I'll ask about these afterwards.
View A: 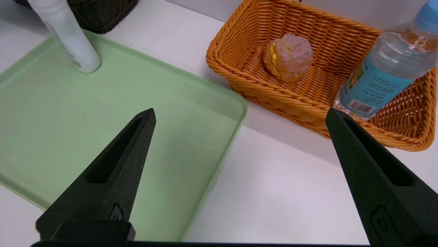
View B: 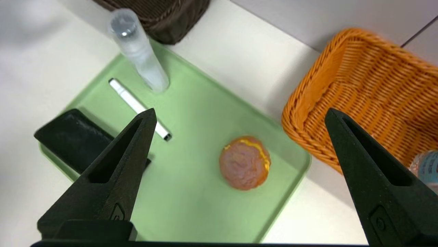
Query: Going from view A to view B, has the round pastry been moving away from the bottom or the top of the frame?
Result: the top
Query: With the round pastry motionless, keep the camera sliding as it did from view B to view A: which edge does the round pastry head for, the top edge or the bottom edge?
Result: the top edge
